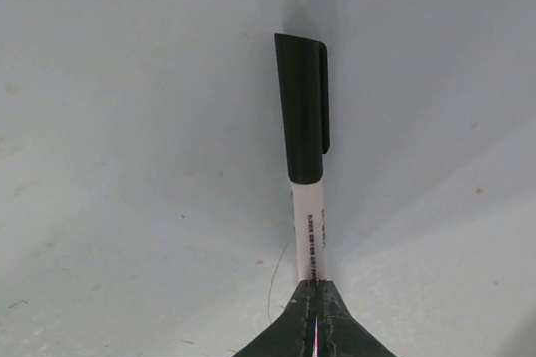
* **end effector lateral offset to the small black cap at <302, 53>:** 0.3 centimeters left
* **gripper advance to level with the small black cap at <302, 53>:** 2.6 centimeters
